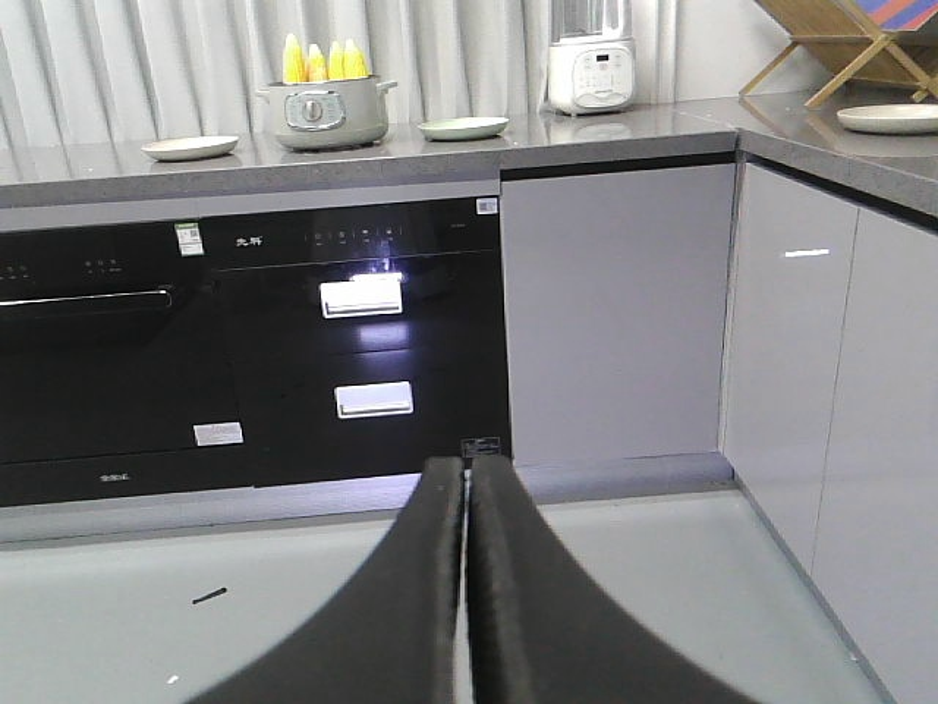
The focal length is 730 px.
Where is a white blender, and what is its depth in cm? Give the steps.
Pixel: (591, 57)
Edge pixels: (548, 57), (633, 57)
Size in pixels = 633 - 548 = 85 px
True size ~ 20.5 cm
Distance = focal length * true size / size in pixels = 730 * 20.5 / 85 = 176.1 cm
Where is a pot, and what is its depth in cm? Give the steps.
Pixel: (324, 113)
Edge pixels: (269, 118), (384, 109)
Size in pixels = sqrt((384 - 269)**2 + (118 - 109)**2) = 115 px
True size ~ 23.6 cm
Distance = focal length * true size / size in pixels = 730 * 23.6 / 115 = 149.8 cm
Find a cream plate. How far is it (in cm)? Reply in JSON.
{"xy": [906, 118], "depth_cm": 112.6}
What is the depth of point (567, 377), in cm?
162.3
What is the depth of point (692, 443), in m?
1.709
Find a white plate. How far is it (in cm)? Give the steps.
Pixel: (186, 147)
Edge pixels: (144, 152), (233, 145)
Size in pixels = sqrt((233 - 144)**2 + (152 - 145)**2) = 89 px
True size ~ 17.5 cm
Distance = focal length * true size / size in pixels = 730 * 17.5 / 89 = 143.5 cm
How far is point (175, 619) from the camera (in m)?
1.453
